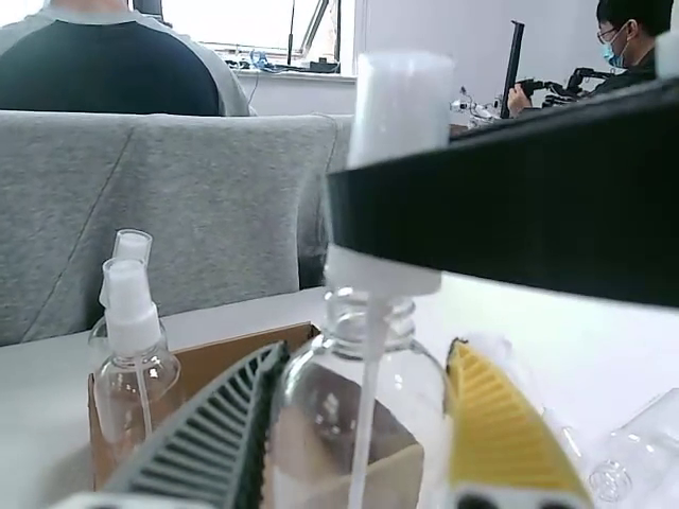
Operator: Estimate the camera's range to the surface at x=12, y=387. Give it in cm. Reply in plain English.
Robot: The z-distance from the camera to the surface at x=12, y=387 is 38.5 cm.
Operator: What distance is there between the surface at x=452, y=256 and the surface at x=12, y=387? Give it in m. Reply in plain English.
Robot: The real-world distance between the surface at x=452, y=256 and the surface at x=12, y=387 is approximately 0.432 m.
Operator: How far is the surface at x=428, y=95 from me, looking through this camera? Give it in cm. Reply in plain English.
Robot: The surface at x=428, y=95 sits 8.3 cm from the camera.
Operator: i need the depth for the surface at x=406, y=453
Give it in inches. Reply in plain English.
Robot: From the viewpoint of this photo, the surface at x=406, y=453 is 3.9 in away.
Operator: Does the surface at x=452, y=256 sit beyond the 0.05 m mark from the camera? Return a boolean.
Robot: true
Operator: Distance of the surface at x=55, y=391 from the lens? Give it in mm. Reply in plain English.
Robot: The distance between the lens and the surface at x=55, y=391 is 381 mm.
